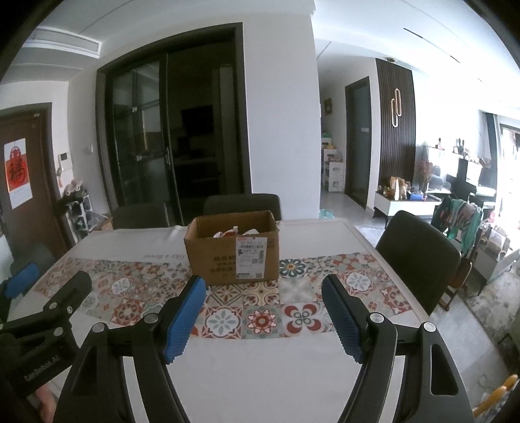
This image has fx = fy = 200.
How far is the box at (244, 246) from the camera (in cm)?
50.8
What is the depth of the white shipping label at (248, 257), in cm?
51.0
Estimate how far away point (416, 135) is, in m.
2.092
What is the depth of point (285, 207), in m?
1.760
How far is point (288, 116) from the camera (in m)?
1.434
